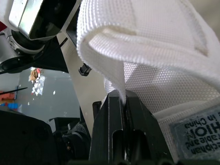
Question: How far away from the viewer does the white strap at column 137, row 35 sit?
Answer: ~2.2 inches

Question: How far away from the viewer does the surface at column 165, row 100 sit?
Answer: ~3.5 inches

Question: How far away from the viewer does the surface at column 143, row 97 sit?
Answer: ~4.0 inches

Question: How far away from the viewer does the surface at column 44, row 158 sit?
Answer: ~8.6 inches

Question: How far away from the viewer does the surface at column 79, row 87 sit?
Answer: ~10.5 inches

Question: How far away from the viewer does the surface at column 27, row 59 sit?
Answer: ~10.5 inches

